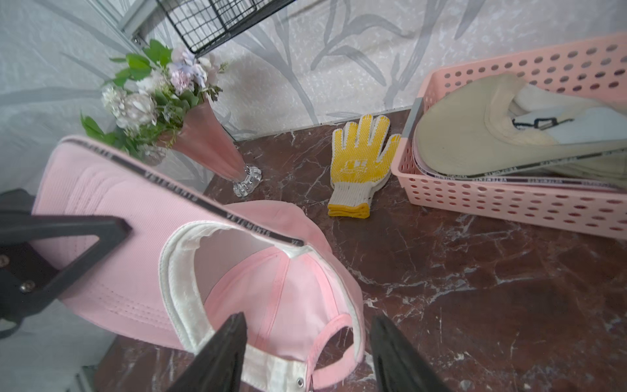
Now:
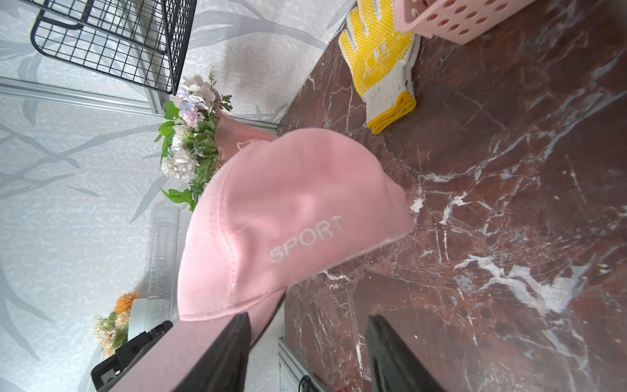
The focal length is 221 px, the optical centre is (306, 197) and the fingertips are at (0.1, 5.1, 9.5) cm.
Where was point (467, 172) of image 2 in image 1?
[383, 285]
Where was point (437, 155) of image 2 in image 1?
[368, 261]
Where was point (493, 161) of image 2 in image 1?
[402, 287]
